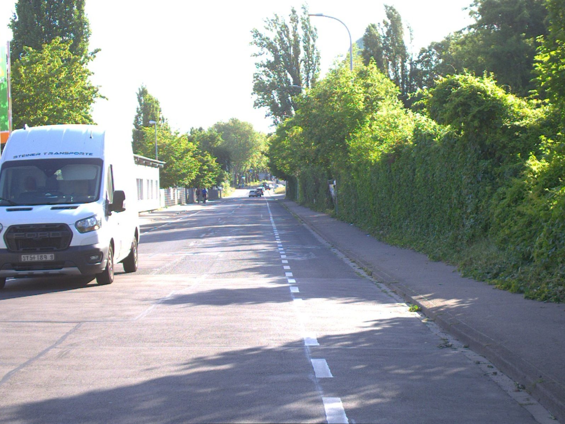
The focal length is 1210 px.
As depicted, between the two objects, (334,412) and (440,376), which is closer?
(334,412)

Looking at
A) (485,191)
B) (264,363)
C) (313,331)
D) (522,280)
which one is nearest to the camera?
(264,363)

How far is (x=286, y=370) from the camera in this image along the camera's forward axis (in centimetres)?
1051

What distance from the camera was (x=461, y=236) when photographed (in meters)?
25.0

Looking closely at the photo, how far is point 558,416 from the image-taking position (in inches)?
332

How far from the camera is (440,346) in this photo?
12272 mm

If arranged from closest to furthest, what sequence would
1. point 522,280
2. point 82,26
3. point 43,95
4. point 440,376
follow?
point 440,376
point 522,280
point 43,95
point 82,26

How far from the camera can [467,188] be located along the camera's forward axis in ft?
78.8

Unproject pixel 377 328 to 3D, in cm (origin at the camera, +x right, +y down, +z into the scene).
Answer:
(107, 131, 1369)

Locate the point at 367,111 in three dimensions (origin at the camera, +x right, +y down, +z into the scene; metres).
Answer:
(3.41, -4.03, 48.78)

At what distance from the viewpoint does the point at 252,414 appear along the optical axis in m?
8.46

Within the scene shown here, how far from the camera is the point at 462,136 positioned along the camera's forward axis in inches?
997

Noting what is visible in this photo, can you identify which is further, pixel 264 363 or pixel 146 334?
pixel 146 334

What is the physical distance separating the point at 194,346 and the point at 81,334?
1.88 metres

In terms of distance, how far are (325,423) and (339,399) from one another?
0.94 m

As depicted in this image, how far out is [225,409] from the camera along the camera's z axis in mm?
8715

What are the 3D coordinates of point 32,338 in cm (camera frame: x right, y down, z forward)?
(-271, 136, 1311)

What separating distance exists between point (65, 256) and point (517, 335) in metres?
9.17

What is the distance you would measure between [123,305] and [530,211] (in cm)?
743

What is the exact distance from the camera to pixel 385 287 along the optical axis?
65.7ft

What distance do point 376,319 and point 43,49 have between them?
43.3 m

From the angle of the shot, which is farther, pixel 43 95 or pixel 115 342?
pixel 43 95

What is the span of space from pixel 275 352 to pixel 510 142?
467 inches
